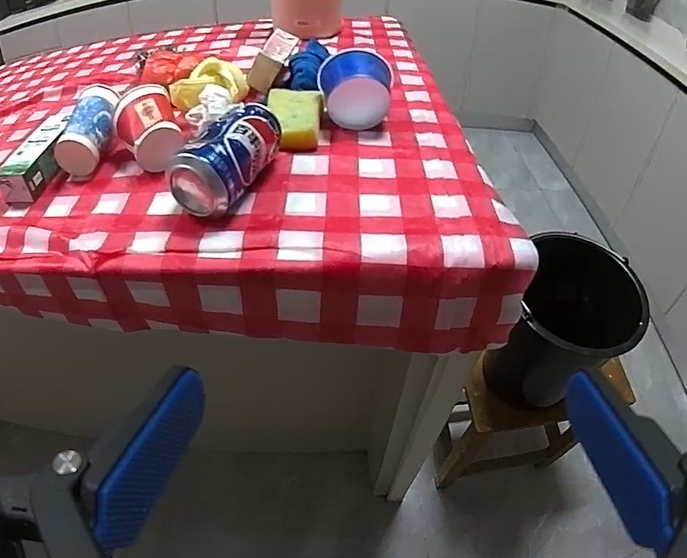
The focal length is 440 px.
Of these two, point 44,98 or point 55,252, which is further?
point 44,98

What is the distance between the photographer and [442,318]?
0.343 metres

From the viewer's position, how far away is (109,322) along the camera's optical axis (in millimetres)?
357

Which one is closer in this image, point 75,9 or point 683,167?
point 683,167

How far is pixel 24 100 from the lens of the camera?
0.521 meters

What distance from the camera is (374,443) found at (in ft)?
2.885

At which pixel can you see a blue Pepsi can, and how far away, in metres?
(225, 167), 0.317 metres

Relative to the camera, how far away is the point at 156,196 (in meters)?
0.370

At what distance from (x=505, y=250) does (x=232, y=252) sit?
216 mm

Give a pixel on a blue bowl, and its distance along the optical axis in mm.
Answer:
[354, 88], 408 mm

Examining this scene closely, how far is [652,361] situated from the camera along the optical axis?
120.6 cm

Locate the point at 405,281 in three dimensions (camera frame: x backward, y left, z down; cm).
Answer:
(-32.6, -4.7, 0.2)

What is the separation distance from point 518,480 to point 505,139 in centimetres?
173.5

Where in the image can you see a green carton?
[30,163]

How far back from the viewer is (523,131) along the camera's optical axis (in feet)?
7.093

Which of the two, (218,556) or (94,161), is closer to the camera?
(94,161)

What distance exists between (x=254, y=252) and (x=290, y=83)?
0.296 m

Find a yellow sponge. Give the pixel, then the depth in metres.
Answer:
(295, 118), 0.426 metres

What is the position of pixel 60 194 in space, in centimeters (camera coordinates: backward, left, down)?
(-37.6, 29.9, -8.1)

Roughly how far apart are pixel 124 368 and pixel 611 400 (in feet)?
2.579

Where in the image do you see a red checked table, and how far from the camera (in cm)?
(379,217), 35.5 cm

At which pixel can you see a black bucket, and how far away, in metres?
(578, 323), 0.706 metres

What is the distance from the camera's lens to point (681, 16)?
1321 mm
